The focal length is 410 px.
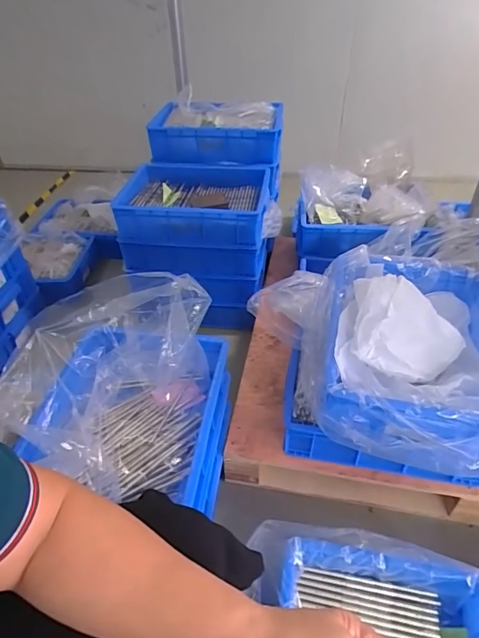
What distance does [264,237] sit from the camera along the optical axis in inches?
45.60

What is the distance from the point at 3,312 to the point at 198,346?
0.70 m

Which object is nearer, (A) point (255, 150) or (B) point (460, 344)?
(B) point (460, 344)

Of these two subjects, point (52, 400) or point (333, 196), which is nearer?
point (52, 400)

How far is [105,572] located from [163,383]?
552mm

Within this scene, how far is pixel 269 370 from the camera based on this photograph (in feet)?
3.46

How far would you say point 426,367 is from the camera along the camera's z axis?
72.4 centimetres

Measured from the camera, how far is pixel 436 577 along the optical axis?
0.61 m

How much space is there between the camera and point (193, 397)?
85.4 centimetres

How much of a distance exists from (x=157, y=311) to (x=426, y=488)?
62.6cm

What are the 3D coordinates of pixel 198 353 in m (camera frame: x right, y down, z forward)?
(-0.084, 0.071, 0.838)

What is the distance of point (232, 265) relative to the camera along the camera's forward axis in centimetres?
115.1

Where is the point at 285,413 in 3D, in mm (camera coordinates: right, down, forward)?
(93, 188, 821)

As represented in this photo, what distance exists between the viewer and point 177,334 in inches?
25.97

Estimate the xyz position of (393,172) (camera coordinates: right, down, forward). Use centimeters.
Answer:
(45.8, -43.6, 122.1)

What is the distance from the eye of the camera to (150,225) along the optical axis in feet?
3.64

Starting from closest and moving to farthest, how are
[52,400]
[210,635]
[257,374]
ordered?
1. [210,635]
2. [52,400]
3. [257,374]

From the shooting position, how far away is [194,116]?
4.578ft

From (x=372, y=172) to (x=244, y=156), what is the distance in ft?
1.30

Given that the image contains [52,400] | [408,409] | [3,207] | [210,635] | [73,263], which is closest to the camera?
[210,635]

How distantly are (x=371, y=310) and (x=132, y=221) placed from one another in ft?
2.30

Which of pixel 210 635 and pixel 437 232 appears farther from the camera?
pixel 437 232

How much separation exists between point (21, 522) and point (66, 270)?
4.126 ft
